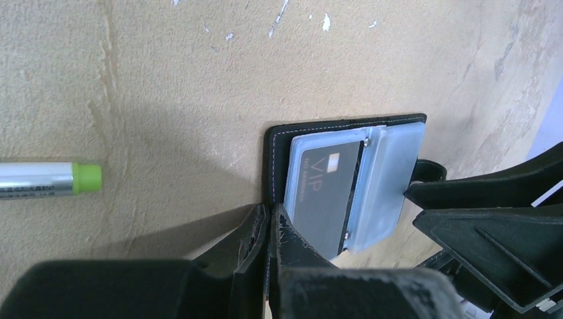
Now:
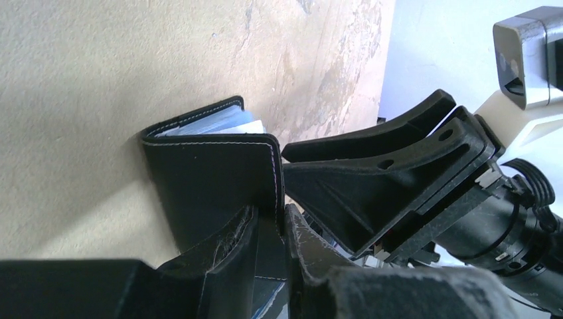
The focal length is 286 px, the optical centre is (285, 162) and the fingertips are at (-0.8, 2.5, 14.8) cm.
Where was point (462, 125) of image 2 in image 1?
out of view
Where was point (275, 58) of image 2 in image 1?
[468, 106]
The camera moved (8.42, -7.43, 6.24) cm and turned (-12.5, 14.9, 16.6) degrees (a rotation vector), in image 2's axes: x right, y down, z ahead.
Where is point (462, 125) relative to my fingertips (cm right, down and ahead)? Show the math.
In image 1: out of view, so can't triangulate
Depth by eye ≈ 13.8 cm
Right of the camera = (x - centre x) · depth / focal length = (462 - 285) · 13.8 / 286 = 8.5 cm
Down from the camera = (y - centre y) · depth / focal length = (125 - 162) · 13.8 / 286 = -1.8 cm
Offset = (right, down, depth) - fingertips = (8.5, -1.8, 13.8) - (-0.8, 2.5, 14.8) = (9.3, -4.3, -1.0) cm
Would the fingertips close on that exact spot? no
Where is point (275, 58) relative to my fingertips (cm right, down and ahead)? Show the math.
In image 1: (468, 106)
Lens distortion: small
Corrected for the turn = (468, 106) rotated by (12.5, -14.9, -16.6) degrees = (357, 9)
Parallax in x = 357 - 275 = 82 px
Pixels from centre = 357 - 285 = 72 px
Depth = (focal length · move right - pixels from centre · move ahead) / parallax = (286 · 8.42 - 72 · 6.24) / 82 = (2408.12 - 449.28) / 82 = 1958.84 / 82 = 23.9 cm
Right of the camera = (x - centre x) · depth / focal length = (275 - 285) · 23.9 / 286 = -0.8 cm
Down from the camera = (y - centre y) · depth / focal length = (58 - 162) · 23.9 / 286 = -8.7 cm
Offset = (right, down, depth) - fingertips = (-0.8, -8.7, 23.9) - (-0.8, 2.5, 14.8) = (0.0, -11.2, 9.1) cm
Would the fingertips close on that exact spot? no
